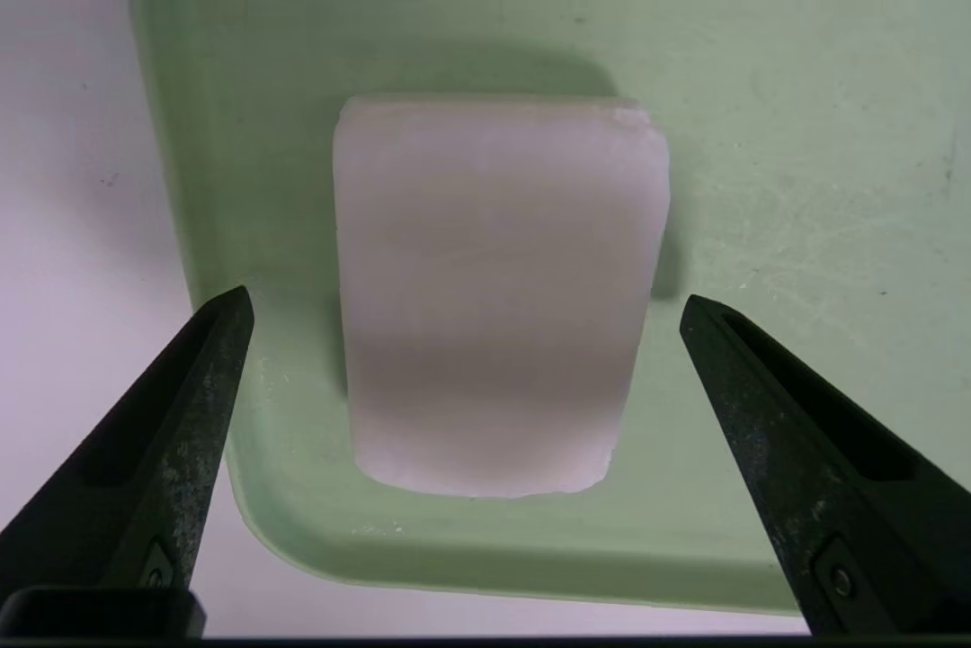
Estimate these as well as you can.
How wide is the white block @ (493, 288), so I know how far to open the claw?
Just about 5.9 cm.
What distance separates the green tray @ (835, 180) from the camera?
I'd estimate 12.0 cm.
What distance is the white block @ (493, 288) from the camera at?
The camera is 10.9 cm from the white block @ (493, 288).
